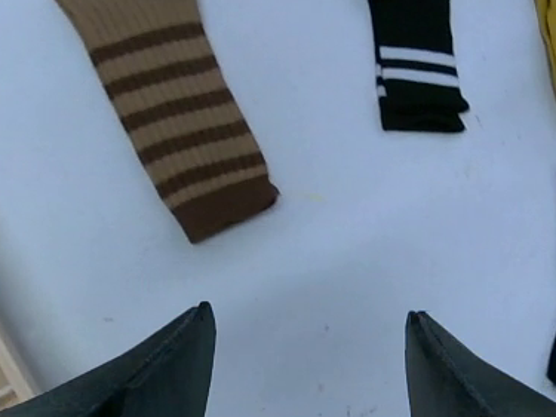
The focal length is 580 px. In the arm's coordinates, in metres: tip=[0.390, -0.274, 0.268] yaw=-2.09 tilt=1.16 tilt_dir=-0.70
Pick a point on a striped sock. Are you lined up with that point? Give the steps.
Striped sock: pixel (163, 101)
Spot straight below the gripper: (176, 364)
Gap right in the image ≈ -0.023 m
Gap up in the image ≈ 0.172 m
Image right, in the arm's axes = (cos(yaw), sin(yaw)) = (cos(-2.09), sin(-2.09)) = (-0.496, -0.868)
Image up, in the arm's axes = (-sin(yaw), cos(yaw)) = (0.868, -0.496)
Move = gap right · image right + gap up · image up = -0.023 · (-0.496, -0.868) + 0.172 · (0.868, -0.496) = (0.161, -0.065) m
New position = tip + move = (0.390, -0.274) + (0.161, -0.065) = (0.551, -0.339) m
Length of the move = √(0.161² + (-0.065)²) = 0.174 m
Lined up (within 0.02 m)? 0.174 ≥ 0.02, so no
